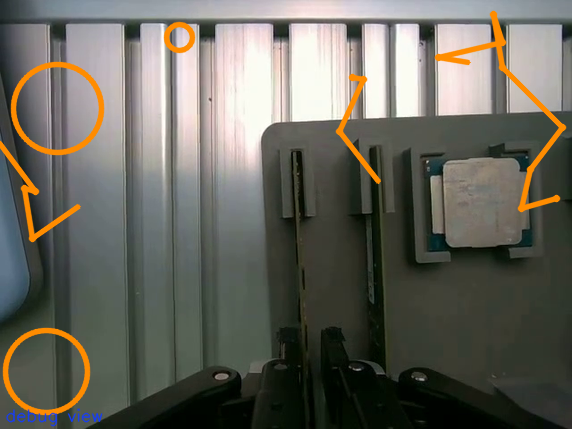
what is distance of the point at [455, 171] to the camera 17.0 cm
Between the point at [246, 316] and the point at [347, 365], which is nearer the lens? the point at [347, 365]
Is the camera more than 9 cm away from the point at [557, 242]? yes
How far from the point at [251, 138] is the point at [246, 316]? 9.5 cm
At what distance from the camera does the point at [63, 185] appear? 18.7 cm
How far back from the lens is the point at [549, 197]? 18.4 cm
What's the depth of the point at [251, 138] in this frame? 18.9 cm
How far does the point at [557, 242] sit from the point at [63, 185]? 26.5 cm
